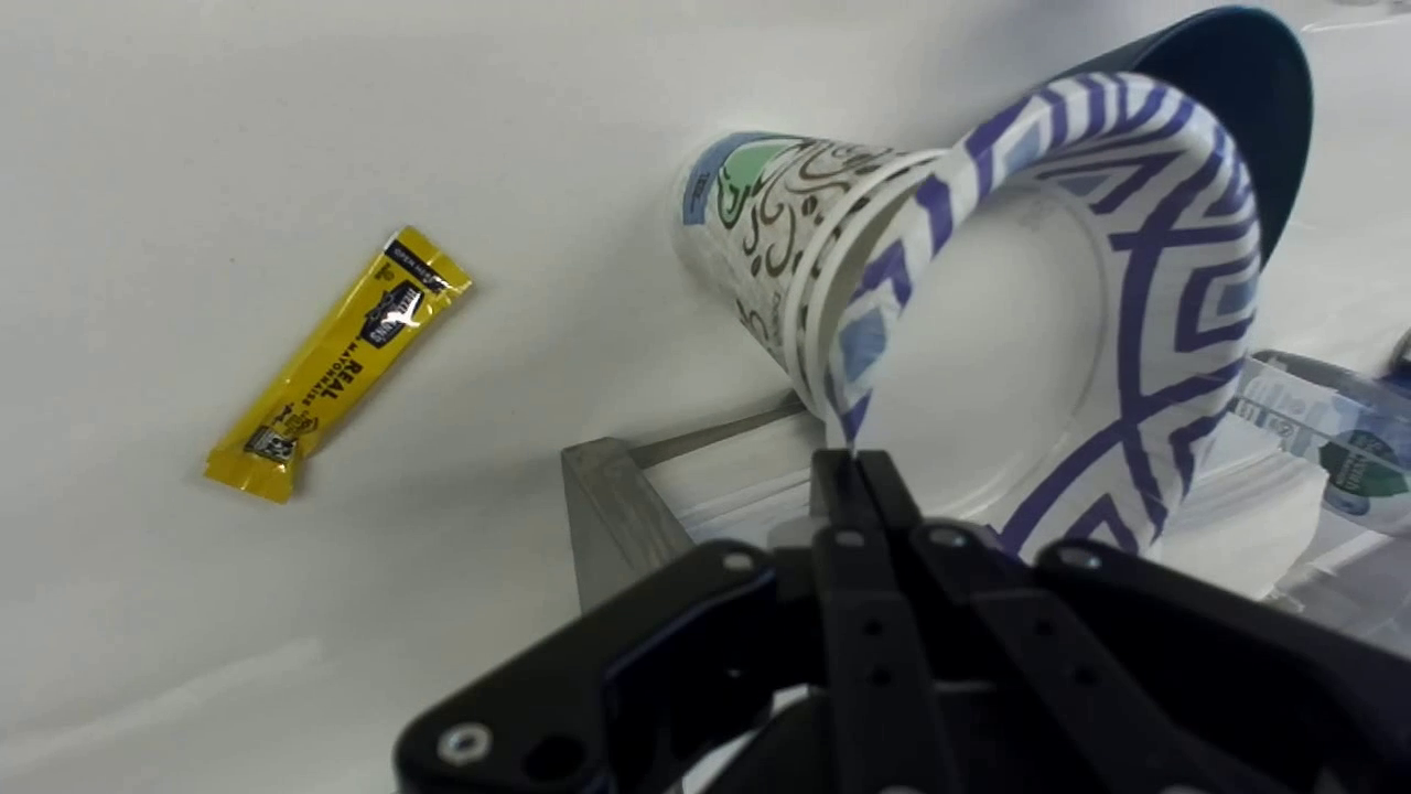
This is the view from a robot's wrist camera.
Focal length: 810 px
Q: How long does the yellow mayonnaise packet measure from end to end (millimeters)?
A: Around 110 mm, longest side.
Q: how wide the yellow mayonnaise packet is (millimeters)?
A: Somewhere near 27 mm.
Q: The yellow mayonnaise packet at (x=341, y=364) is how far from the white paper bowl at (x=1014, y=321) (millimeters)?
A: It's about 220 mm.
